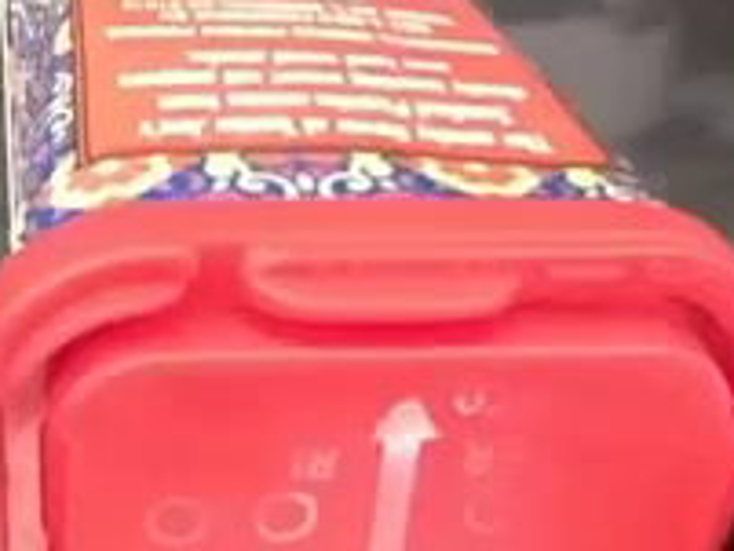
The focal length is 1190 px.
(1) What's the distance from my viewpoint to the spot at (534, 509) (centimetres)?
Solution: 7.3 centimetres
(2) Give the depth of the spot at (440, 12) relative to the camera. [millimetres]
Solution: 102 millimetres
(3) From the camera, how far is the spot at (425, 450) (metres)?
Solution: 0.069 metres
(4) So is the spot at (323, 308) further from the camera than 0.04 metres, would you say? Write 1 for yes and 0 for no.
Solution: 1
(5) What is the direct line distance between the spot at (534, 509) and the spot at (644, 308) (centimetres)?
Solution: 1.4 centimetres
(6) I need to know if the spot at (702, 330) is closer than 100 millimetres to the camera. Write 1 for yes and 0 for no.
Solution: 1
